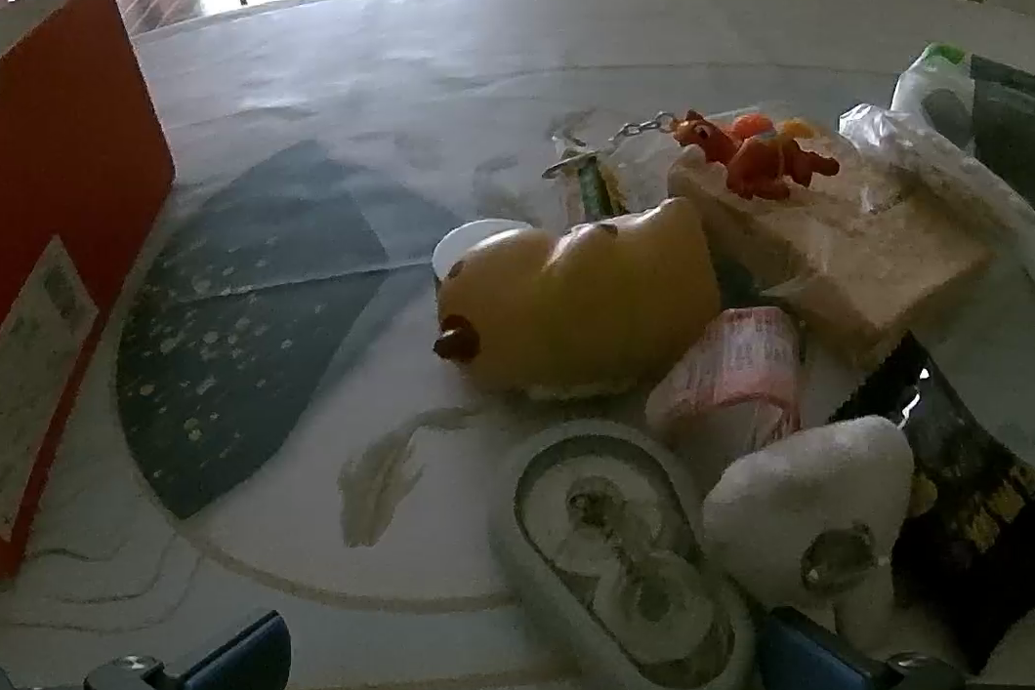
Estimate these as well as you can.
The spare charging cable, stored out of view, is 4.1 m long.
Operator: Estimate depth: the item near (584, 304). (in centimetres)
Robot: Roughly 17.9 cm.
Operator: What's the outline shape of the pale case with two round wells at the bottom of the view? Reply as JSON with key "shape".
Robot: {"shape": "rounded oblong"}
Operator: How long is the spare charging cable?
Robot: 4.1 m
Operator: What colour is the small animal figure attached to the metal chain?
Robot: Orange-red
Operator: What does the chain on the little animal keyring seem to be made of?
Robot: Metal
